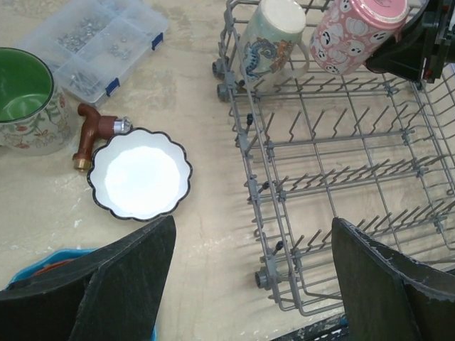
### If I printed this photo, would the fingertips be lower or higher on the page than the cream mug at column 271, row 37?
The fingertips are lower in the photo.

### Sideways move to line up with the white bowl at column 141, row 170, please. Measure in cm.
Just about 18.9 cm to the left.

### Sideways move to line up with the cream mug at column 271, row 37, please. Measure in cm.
Just about 1.2 cm to the right.

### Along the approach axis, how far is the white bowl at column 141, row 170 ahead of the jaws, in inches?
9.3 in in the pointing direction.

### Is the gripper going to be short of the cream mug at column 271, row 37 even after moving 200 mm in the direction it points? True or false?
True.

